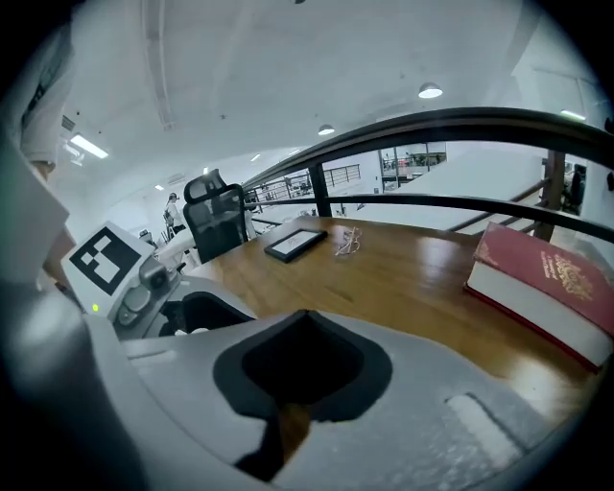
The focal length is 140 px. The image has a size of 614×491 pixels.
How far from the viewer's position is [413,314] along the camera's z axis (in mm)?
143

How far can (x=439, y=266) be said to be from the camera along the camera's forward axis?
190 mm

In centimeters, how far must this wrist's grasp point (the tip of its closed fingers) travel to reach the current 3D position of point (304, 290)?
13.4

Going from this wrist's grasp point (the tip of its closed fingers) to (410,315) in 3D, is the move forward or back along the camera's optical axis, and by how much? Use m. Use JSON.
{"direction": "forward", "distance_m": 0.036}

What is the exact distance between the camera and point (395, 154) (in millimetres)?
4279

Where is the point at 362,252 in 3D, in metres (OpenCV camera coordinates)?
(0.114, 0.027, 0.289)

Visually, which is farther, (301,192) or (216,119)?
(301,192)

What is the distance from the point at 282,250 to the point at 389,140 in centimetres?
42.2

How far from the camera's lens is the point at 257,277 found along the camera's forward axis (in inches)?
12.00

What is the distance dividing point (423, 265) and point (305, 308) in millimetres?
208

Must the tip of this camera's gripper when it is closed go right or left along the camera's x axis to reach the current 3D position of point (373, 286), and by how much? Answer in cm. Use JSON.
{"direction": "right", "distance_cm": 10.8}

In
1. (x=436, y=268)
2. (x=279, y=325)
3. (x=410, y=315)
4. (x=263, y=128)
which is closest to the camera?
(x=279, y=325)

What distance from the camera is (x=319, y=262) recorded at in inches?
11.77

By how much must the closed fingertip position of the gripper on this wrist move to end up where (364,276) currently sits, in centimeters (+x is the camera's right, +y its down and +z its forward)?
(10.1, 0.9, 12.1)

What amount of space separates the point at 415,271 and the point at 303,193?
4529 mm

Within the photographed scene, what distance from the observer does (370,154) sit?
495.2cm

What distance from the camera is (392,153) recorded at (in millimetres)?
4351

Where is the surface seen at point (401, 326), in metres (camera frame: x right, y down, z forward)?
(0.109, 0.101, 0.135)

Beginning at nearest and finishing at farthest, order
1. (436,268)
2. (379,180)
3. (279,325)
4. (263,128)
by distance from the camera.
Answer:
(279,325)
(436,268)
(263,128)
(379,180)

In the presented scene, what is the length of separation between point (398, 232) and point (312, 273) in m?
0.234

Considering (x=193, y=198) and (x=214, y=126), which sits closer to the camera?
(x=193, y=198)

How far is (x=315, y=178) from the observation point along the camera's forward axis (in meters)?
0.627

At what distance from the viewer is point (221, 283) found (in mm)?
316

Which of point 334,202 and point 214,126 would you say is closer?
point 334,202

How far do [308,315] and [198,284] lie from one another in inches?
5.24

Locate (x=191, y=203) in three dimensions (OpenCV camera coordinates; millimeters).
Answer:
(-819, -253, 850)

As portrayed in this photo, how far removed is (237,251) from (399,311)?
480 millimetres
